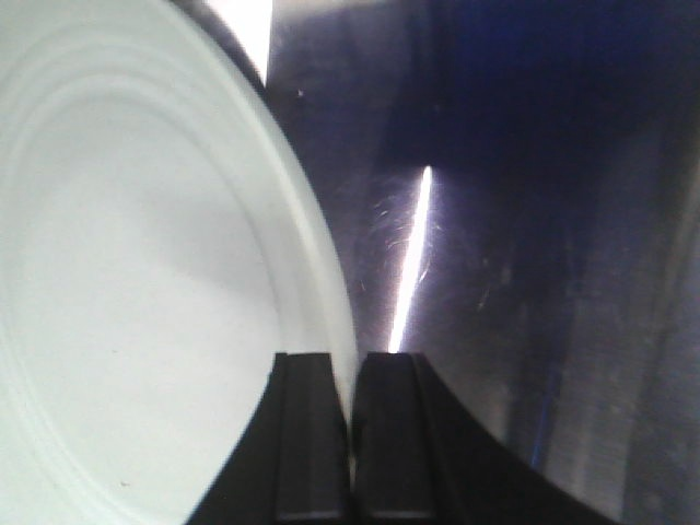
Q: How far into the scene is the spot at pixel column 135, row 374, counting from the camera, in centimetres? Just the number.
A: 16.1
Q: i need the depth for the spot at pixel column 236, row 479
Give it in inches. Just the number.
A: 2.9
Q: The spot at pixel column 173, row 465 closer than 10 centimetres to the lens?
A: no
